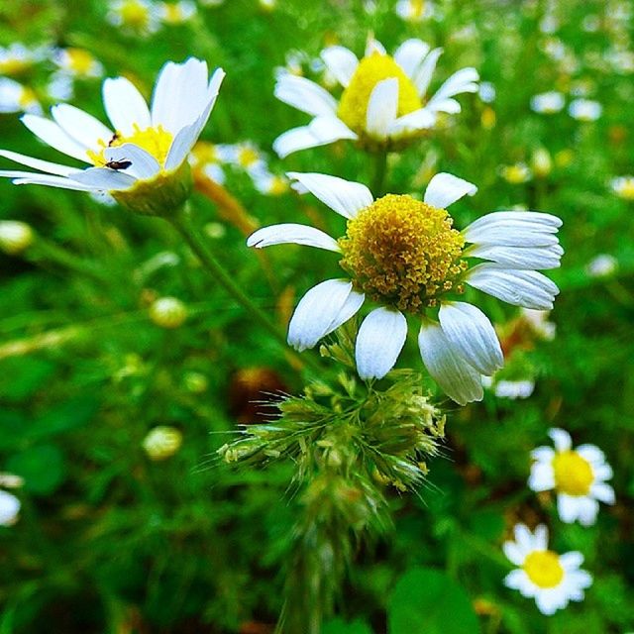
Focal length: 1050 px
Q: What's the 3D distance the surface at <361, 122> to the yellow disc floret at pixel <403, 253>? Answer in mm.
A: 22 millimeters
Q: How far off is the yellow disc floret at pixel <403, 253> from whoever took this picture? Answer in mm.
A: 81 millimeters
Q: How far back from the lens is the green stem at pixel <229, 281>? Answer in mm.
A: 90 millimeters
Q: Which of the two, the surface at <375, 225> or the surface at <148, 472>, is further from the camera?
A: the surface at <148, 472>
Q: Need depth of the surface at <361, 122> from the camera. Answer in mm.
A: 99 millimeters
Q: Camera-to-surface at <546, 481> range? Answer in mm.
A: 114 millimeters
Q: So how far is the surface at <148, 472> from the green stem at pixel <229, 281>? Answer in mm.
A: 34 millimeters
